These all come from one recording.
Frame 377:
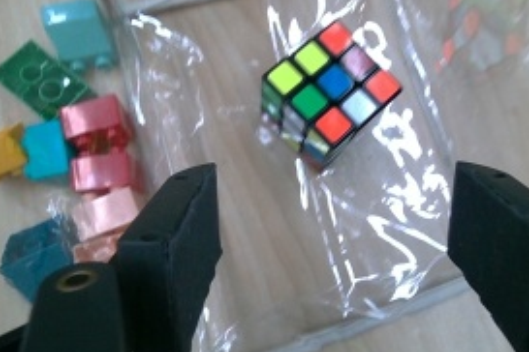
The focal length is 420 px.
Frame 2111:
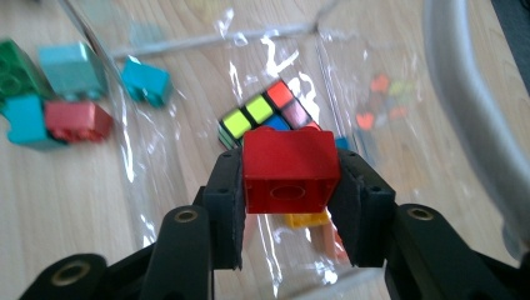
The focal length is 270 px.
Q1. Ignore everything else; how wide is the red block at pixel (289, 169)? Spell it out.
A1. Thirty-one millimetres

